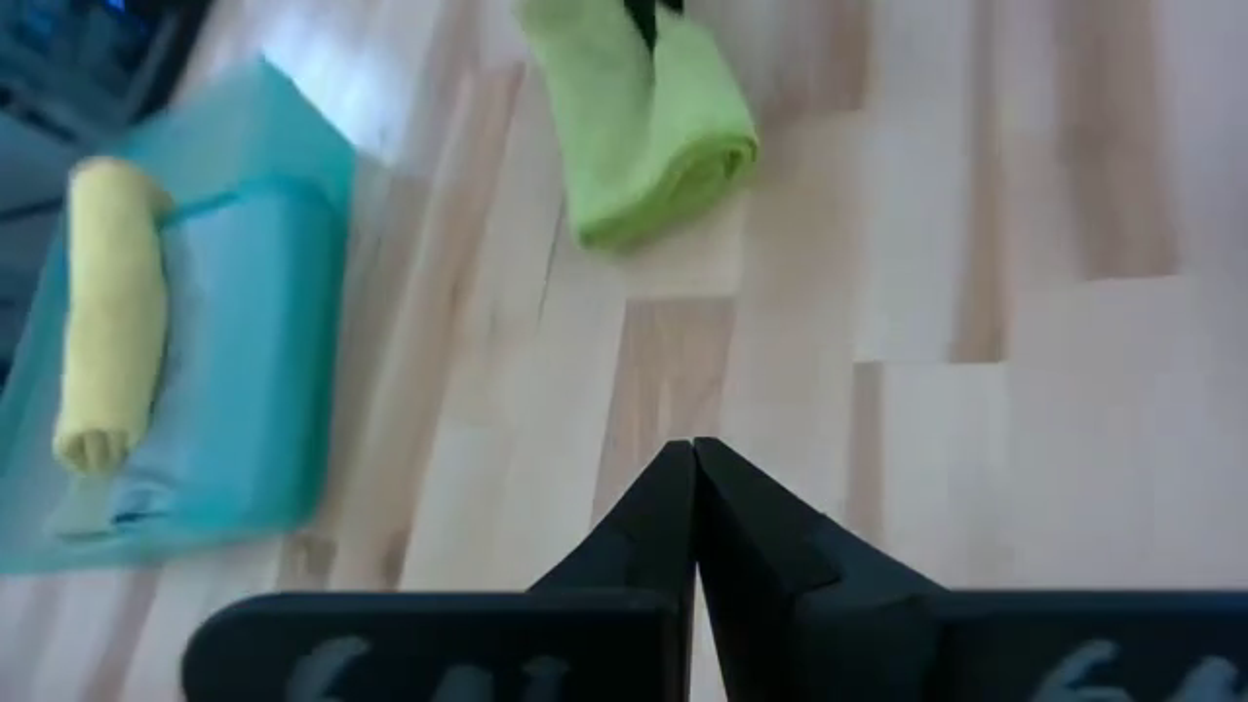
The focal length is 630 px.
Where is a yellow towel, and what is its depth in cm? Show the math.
Position in the image: (119, 203)
Edges: (104, 476), (124, 162)
Apparent size = √((124 − 104)² + (476 − 162)²) = 315 px
True size ≈ 16.7 cm
Distance = focal length × true size / apparent size = 630 × 16.7 / 315 = 33.4 cm
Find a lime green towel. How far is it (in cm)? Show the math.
Position in the image: (652, 114)
Edges: (555, 129), (735, 85)
Apparent size = √((735 − 555)² + (129 − 85)²) = 185 px
True size ≈ 8.0 cm
Distance = focal length × true size / apparent size = 630 × 8.0 / 185 = 27.2 cm
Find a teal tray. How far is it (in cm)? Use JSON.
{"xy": [248, 158], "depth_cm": 32.9}
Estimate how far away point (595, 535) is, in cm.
7.0
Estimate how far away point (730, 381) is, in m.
0.227
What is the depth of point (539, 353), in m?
0.270
